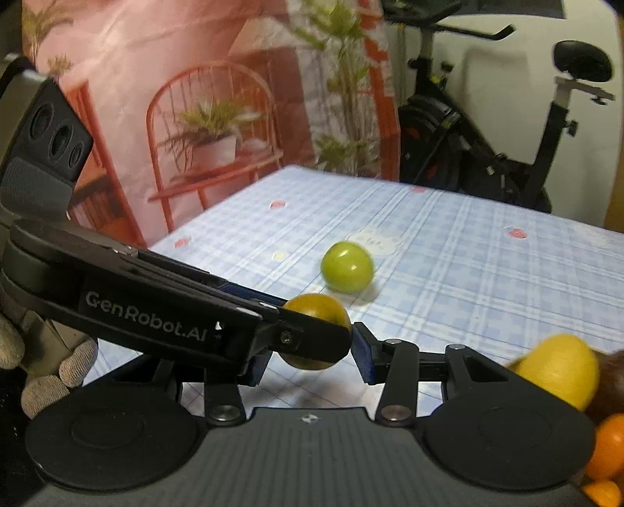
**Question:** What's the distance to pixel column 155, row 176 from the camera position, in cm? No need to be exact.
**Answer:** I'd estimate 76 cm.

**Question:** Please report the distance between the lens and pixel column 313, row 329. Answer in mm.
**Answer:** Approximately 117 mm.

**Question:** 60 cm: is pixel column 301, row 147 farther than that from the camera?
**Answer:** Yes

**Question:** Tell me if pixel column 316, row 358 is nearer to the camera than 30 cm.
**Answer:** Yes

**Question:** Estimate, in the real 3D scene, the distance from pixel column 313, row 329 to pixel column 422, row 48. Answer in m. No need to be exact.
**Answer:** Somewhere around 1.19 m.

